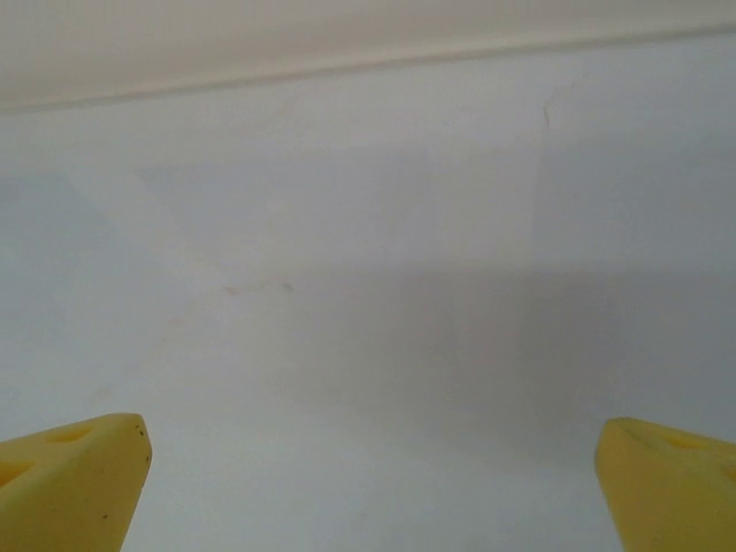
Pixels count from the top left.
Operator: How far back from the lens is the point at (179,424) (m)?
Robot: 0.26 m
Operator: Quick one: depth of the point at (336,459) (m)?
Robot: 0.23 m
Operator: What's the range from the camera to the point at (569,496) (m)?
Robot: 0.20 m
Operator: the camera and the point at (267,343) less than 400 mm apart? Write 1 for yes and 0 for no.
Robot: 1
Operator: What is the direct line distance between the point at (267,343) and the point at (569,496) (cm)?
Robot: 18 cm
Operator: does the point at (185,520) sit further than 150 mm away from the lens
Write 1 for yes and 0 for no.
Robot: 1
